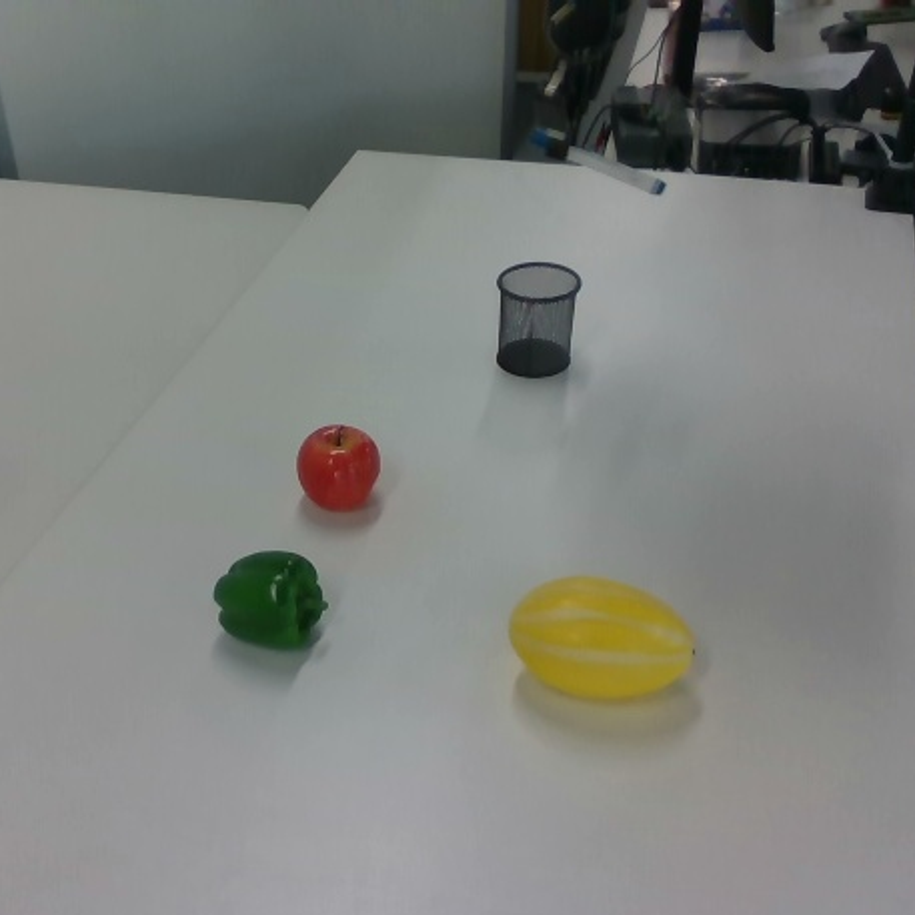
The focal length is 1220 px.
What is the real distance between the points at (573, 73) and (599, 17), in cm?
5.6
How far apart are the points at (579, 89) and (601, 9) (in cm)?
8.7
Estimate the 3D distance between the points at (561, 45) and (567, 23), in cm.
2.2
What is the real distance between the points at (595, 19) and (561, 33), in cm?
3.4
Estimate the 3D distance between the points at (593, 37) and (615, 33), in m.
0.02
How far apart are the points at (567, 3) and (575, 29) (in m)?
0.02
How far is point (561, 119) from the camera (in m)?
1.15
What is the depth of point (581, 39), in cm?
110.4
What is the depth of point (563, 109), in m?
1.14
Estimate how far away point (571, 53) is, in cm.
111.6
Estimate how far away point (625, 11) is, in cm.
109.9
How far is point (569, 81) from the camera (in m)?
1.14
